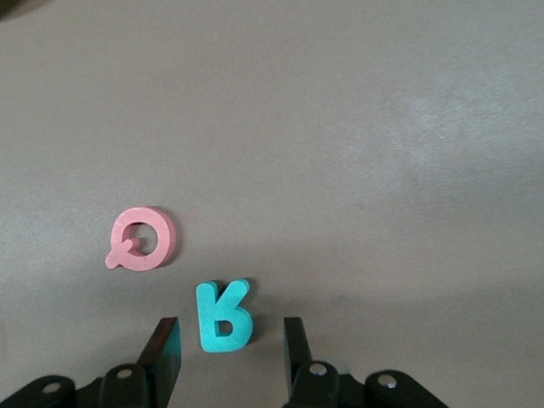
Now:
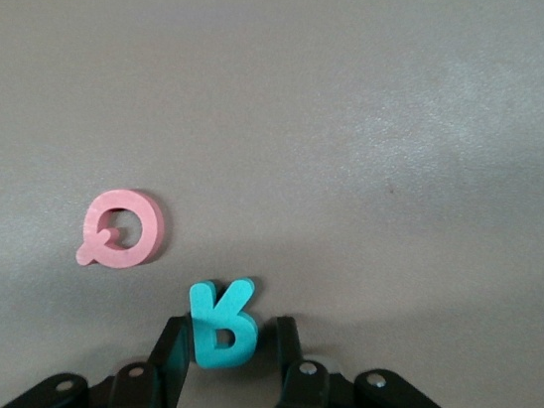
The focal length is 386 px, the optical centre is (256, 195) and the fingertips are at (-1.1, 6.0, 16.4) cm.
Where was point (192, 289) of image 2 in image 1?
[198, 288]
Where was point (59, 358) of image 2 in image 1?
[92, 344]
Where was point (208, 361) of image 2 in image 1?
[211, 347]
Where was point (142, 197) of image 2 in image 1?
[157, 213]
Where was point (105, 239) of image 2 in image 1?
[128, 247]
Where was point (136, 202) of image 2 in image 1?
[152, 217]
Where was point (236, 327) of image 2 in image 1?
[233, 319]
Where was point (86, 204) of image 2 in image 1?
[113, 218]
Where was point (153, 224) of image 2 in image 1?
[166, 235]
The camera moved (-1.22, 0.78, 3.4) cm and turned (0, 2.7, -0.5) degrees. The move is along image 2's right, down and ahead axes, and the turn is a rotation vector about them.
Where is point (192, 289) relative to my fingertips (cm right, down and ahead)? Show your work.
Match in image 1: (198, 288)
Lens distortion: small
With the camera's turn undone = (198, 288) rotated by (0, -2.7, 0.5) degrees = (178, 288)
Disparity in x = 178 - 192 = -14 px
Pixels from centre = 178 - 256 = -78 px
Depth = (focal length * move right - pixels from centre * move ahead) / disparity = (386 * (-1.22) - (-78) * 3.4) / (-14) = (-470.92 - (-265.2)) / (-14) = -205.72 / (-14) = 14.7 cm
Right of the camera = (x - centre x) * depth / focal length = (192 - 256) * 14.7 / 386 = -2.4 cm
Down from the camera = (y - centre y) * depth / focal length = (289 - 195) * 14.7 / 386 = 3.6 cm
Offset = (right, down, depth) - fingertips = (-2.4, 3.6, 14.7) - (-1.1, 6.0, 16.4) = (-1.3, -2.4, -1.7) cm
Would the fingertips close on that exact spot? no
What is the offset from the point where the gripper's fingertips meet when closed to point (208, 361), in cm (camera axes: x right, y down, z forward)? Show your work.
Match in image 1: (211, 347)
Lens distortion: small
With the camera's turn undone = (211, 347) rotated by (0, -2.7, 0.5) degrees = (191, 348)
Disparity in x = 191 - 208 = -17 px
Pixels from centre = 191 - 256 = -65 px
Depth = (focal length * move right - pixels from centre * move ahead) / disparity = (386 * (-1.22) - (-65) * 3.4) / (-17) = (-470.92 - (-221)) / (-17) = -249.92 / (-17) = 14.7 cm
Right of the camera = (x - centre x) * depth / focal length = (208 - 256) * 14.7 / 386 = -1.8 cm
Down from the camera = (y - centre y) * depth / focal length = (361 - 195) * 14.7 / 386 = 6.3 cm
Offset = (right, down, depth) - fingertips = (-1.8, 6.3, 14.7) - (-1.1, 6.0, 16.4) = (-0.7, 0.3, -1.7) cm
Would the fingertips close on that exact spot? yes
